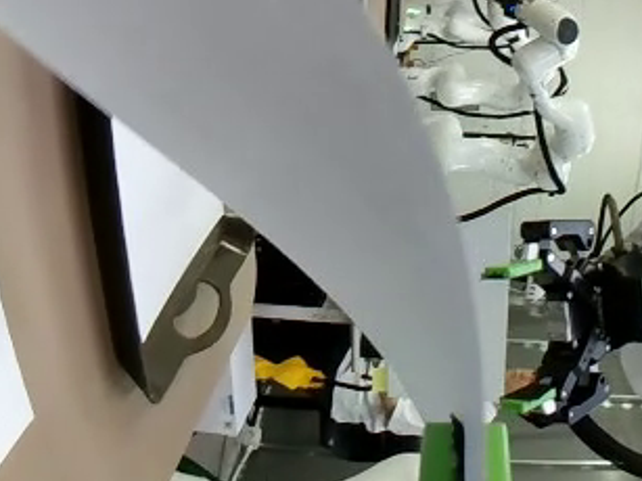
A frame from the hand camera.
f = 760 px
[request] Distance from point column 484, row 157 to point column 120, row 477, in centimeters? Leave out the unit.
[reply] 193
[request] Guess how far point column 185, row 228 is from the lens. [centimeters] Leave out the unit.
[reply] 65
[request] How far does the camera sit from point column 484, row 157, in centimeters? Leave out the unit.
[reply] 230
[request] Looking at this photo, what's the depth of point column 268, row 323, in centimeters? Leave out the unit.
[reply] 276
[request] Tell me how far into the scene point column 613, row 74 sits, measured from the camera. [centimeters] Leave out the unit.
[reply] 467
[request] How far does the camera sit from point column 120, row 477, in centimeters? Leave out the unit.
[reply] 54
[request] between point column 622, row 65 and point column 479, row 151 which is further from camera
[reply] point column 622, row 65
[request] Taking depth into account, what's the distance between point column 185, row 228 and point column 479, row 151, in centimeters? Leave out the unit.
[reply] 178
